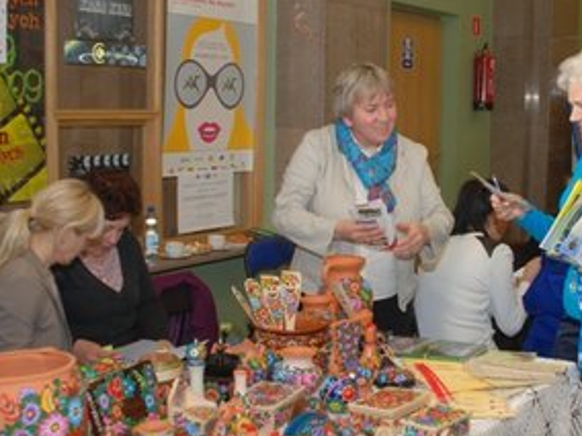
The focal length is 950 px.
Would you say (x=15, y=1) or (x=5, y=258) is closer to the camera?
(x=5, y=258)

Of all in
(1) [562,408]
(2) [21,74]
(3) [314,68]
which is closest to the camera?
(1) [562,408]

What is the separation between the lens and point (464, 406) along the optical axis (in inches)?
85.1

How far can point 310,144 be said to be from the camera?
10.6ft

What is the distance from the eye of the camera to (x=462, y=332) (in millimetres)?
3220

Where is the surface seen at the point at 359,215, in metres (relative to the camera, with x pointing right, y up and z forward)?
(0.22, 0.01, 3.11)

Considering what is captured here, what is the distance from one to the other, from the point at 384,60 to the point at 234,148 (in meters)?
0.94

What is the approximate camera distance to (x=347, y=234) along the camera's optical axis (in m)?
3.00

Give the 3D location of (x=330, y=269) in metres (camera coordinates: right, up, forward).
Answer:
(0.10, -0.13, 2.40)

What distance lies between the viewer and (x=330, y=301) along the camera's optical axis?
7.68ft

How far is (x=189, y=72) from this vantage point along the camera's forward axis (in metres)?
4.04

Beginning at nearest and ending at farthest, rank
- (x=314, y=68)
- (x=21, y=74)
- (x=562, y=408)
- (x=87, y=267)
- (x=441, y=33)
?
1. (x=562, y=408)
2. (x=87, y=267)
3. (x=21, y=74)
4. (x=314, y=68)
5. (x=441, y=33)

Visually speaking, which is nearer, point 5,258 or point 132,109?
point 5,258

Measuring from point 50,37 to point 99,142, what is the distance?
1.70 feet

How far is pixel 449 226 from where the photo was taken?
3286mm

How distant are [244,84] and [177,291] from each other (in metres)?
1.26

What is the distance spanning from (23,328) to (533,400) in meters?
1.25

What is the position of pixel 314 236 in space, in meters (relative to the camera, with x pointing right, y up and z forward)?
(0.08, -0.06, 3.08)

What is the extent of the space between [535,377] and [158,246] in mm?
1979

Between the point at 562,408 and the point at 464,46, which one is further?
the point at 464,46

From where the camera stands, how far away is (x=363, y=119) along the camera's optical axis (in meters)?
3.08

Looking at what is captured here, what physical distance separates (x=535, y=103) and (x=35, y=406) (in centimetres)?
527

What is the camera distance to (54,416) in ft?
5.53
